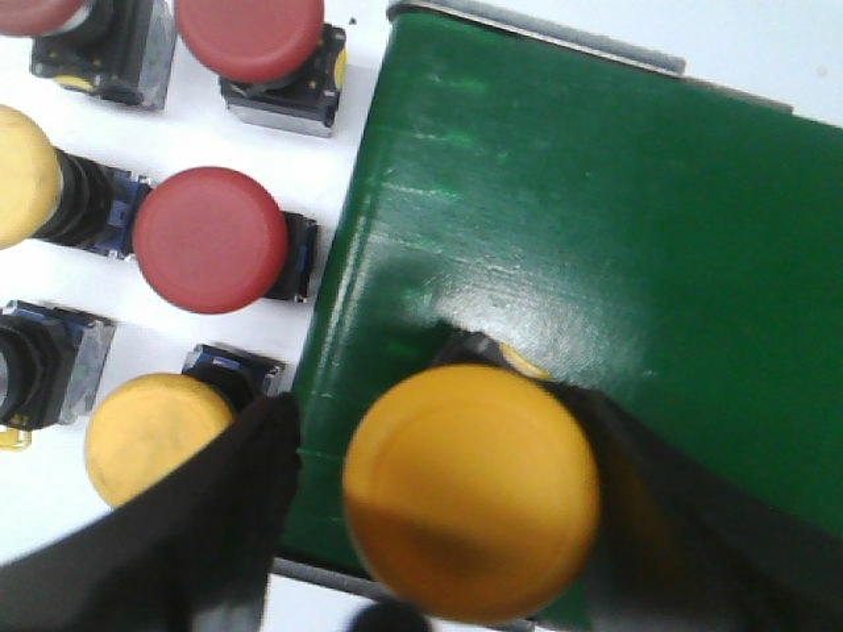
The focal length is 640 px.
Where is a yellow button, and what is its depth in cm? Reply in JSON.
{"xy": [160, 418], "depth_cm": 16.4}
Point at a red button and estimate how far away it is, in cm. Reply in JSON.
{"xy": [208, 237], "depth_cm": 16.4}
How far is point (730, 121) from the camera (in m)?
0.175
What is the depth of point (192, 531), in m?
0.077
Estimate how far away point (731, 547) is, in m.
0.071
